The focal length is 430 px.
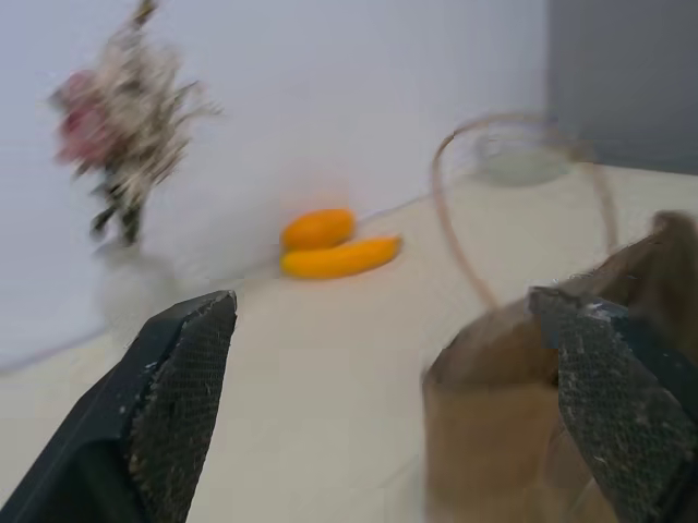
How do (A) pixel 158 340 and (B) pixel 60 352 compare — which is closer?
(A) pixel 158 340

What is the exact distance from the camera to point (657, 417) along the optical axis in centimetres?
6.4

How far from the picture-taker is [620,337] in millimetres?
72

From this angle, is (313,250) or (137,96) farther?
(313,250)

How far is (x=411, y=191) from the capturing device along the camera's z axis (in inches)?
29.89

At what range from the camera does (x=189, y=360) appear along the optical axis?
75 mm

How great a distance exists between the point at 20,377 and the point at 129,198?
272mm

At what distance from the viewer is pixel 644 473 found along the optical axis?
0.068 metres

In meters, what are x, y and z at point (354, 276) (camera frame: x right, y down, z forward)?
(0.007, 0.015, 0.557)

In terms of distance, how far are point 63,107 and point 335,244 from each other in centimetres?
37.3

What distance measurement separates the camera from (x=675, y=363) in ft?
0.219

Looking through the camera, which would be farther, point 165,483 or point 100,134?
point 100,134

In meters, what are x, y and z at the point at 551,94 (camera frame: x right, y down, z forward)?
(0.400, -0.339, 0.846)

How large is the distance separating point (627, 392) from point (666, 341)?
0.036ft

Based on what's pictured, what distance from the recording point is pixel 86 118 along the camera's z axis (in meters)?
0.365

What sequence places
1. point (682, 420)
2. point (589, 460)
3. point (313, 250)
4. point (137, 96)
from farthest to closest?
1. point (313, 250)
2. point (137, 96)
3. point (589, 460)
4. point (682, 420)

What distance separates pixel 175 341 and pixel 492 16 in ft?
2.840

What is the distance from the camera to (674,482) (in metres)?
0.062

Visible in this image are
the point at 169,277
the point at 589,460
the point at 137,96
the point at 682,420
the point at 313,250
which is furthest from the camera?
the point at 313,250

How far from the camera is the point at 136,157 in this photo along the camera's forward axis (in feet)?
1.246

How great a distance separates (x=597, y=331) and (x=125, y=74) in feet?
1.288

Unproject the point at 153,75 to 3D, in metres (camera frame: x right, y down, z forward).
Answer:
(-0.168, -0.162, 0.364)
